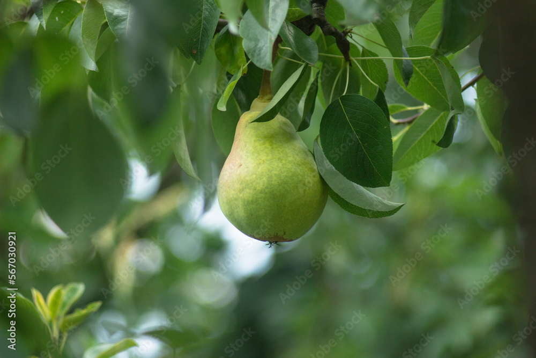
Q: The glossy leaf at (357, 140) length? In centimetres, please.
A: 6.1cm
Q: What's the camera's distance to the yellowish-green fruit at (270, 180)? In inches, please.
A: 17.7in
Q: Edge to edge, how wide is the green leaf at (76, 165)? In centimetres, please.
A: 4.1cm
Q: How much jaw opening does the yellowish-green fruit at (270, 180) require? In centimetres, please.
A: 6.7cm
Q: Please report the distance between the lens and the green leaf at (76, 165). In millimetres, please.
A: 304mm
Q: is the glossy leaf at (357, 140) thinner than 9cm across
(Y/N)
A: Y
